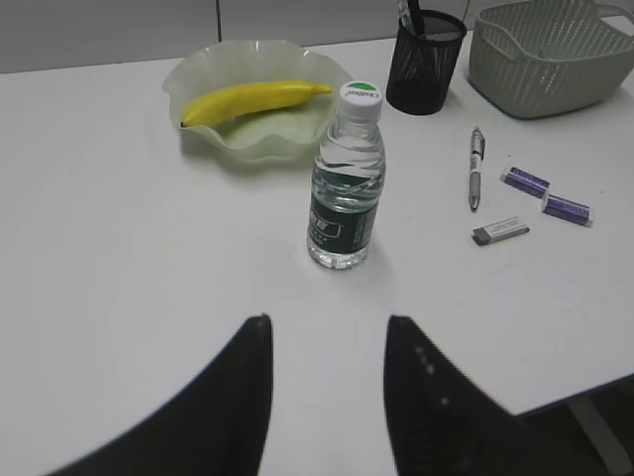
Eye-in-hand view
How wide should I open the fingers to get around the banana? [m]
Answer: My estimate is 0.032 m.
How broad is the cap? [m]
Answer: Somewhere near 0.029 m.
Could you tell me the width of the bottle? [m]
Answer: My estimate is 0.055 m.
